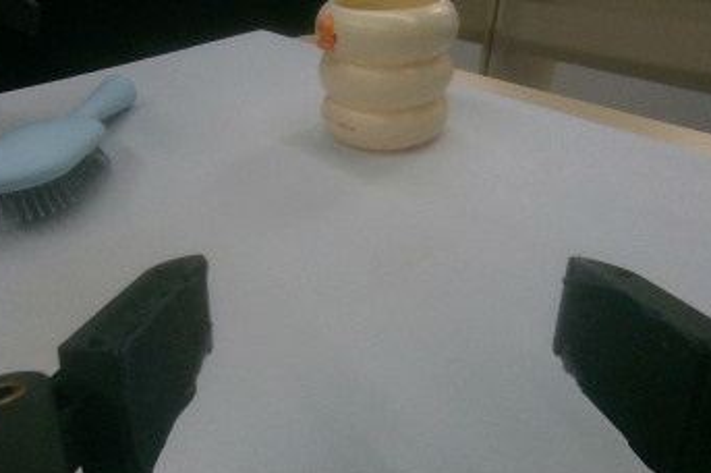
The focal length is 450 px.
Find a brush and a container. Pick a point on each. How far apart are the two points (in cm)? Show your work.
Brush: at (32, 156), depth ≈ 28.7 cm
Container: at (384, 77), depth ≈ 31.4 cm
Difference in the image plane ≈ 23.6 cm
Depth difference = 31.4 − 28.7 = 2.7 cm
Total distance = √(difference in the image plane² + depth difference²) = √(23.6² + 2.7²) = 23.8 cm
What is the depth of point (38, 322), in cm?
22.5
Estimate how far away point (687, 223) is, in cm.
27.6
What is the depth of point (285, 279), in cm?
24.6
